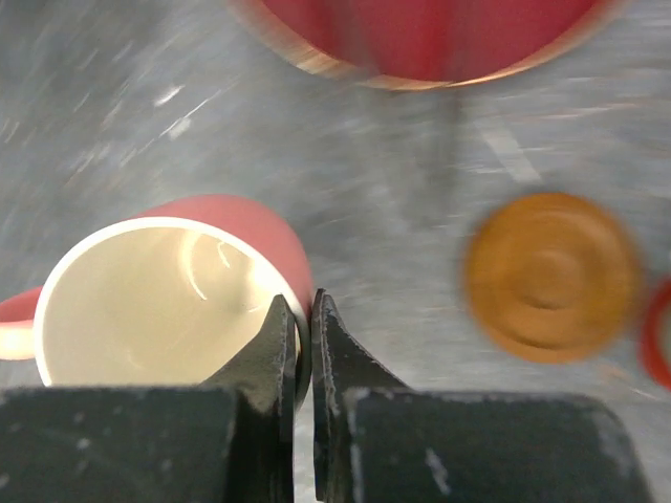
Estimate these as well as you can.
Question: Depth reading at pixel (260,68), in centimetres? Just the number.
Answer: 31.2

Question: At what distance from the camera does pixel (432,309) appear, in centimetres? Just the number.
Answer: 30.7

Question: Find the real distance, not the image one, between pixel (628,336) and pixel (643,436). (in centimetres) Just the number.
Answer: 6.5

